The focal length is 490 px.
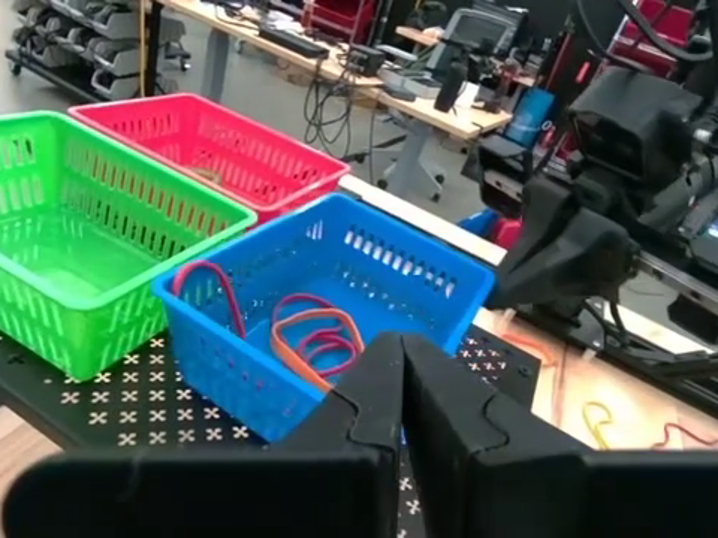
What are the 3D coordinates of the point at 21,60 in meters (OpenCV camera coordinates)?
(-1.952, -1.207, 2.774)

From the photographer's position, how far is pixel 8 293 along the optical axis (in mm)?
189

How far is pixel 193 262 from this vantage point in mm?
205

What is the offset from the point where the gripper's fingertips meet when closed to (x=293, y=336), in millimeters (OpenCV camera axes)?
(-45, 17, 155)

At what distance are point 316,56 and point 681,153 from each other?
1.888 meters

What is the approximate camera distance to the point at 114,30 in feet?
7.987

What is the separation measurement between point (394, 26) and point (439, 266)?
4255 millimetres

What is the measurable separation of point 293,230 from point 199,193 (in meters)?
0.055

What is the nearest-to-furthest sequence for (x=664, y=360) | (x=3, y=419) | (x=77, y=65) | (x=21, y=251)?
(x=21, y=251) → (x=3, y=419) → (x=664, y=360) → (x=77, y=65)

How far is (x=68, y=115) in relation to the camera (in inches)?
11.38

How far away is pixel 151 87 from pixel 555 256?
290.8 centimetres

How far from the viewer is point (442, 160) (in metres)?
3.639

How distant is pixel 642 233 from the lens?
0.868 feet

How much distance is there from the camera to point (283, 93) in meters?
3.980

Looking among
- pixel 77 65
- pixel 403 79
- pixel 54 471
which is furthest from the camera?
pixel 77 65

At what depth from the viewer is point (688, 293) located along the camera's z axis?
0.248 meters

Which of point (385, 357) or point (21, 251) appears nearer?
point (385, 357)

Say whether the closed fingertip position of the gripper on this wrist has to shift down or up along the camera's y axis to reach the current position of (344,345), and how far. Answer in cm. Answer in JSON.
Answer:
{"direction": "down", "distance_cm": 2.3}

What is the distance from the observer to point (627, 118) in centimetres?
23.9

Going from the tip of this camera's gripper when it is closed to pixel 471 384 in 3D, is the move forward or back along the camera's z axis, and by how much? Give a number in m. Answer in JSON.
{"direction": "back", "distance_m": 0.034}

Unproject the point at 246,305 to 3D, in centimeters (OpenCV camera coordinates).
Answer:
(-5.8, 1.9, 24.9)

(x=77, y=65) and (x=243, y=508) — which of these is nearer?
(x=243, y=508)

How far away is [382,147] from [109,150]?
3293 mm

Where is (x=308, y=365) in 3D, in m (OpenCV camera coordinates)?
(-0.026, 0.049, 0.247)

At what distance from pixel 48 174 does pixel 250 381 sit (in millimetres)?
206

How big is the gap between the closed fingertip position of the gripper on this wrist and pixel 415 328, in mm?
192
